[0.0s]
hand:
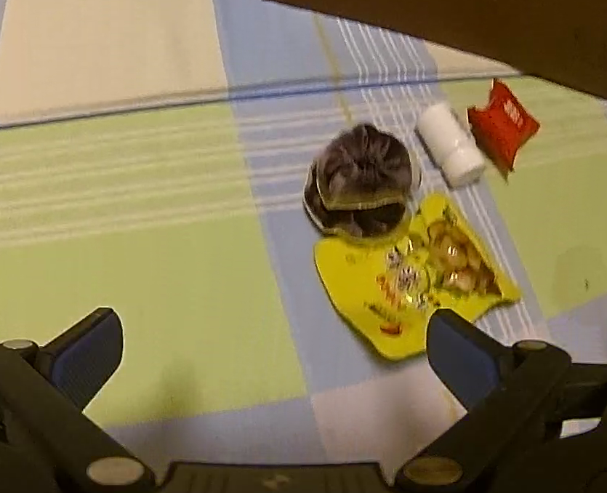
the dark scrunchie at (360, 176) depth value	27.0cm.
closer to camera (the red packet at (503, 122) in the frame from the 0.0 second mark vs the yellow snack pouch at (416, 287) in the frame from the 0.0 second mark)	The yellow snack pouch.
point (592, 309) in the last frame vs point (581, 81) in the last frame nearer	Point (592, 309) in the last frame.
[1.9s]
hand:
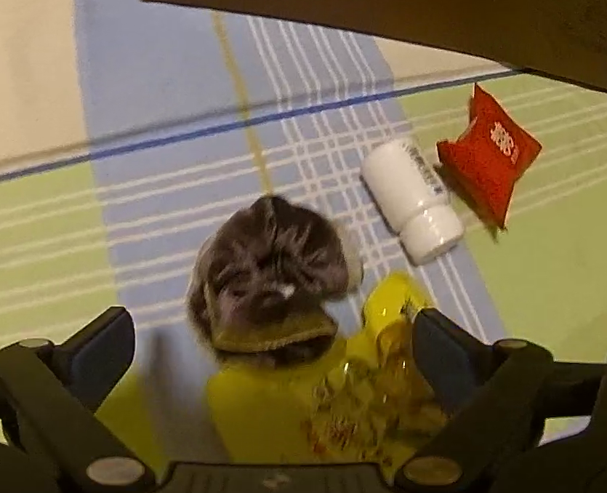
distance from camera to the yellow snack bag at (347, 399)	18.8cm.
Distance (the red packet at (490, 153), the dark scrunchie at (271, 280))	11.5cm.
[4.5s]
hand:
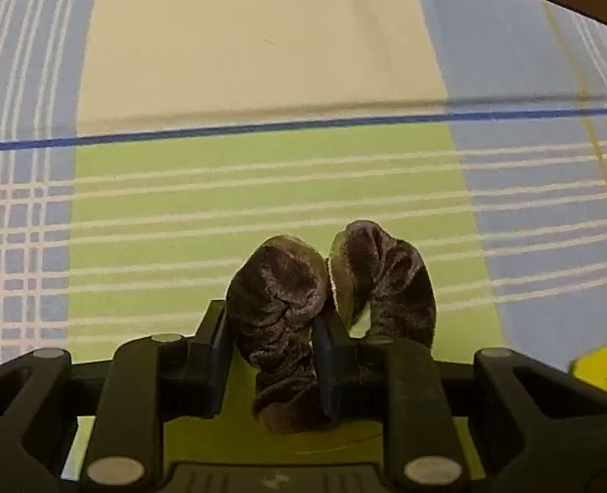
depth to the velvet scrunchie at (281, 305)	14.2cm.
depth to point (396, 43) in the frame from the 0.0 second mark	35.9cm.
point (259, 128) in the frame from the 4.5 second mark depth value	19.8cm.
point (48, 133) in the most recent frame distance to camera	18.8cm.
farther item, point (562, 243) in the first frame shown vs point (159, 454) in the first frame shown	Point (562, 243) in the first frame shown.
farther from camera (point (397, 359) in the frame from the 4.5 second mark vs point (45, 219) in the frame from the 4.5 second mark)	Point (45, 219) in the frame from the 4.5 second mark.
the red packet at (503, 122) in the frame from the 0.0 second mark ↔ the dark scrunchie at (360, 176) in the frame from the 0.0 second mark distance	11.9cm.
